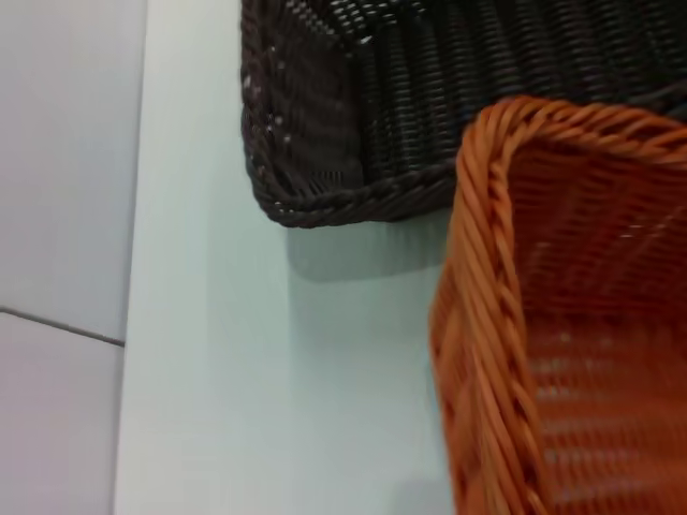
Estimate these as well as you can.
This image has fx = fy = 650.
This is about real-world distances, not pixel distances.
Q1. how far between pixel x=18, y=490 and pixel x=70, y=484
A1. 40mm

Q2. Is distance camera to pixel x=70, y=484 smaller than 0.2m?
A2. No

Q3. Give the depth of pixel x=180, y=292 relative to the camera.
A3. 493mm

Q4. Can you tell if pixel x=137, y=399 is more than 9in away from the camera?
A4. Yes

